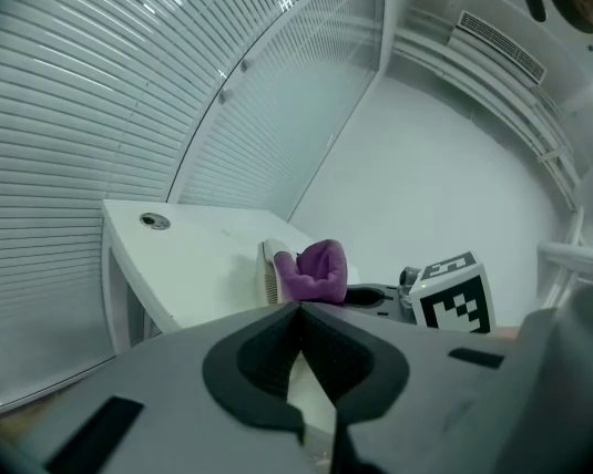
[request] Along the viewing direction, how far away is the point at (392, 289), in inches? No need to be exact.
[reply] 8 inches or so.
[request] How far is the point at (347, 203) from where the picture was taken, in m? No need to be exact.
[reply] Around 1.33 meters.
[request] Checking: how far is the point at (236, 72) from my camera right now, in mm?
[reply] The camera is 296 millimeters from the point at (236, 72).
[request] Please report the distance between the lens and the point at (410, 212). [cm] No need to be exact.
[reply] Estimated at 123 centimeters.
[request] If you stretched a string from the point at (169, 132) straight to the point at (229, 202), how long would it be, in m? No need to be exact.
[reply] 0.39 meters
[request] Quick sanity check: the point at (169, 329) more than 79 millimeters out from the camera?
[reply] yep
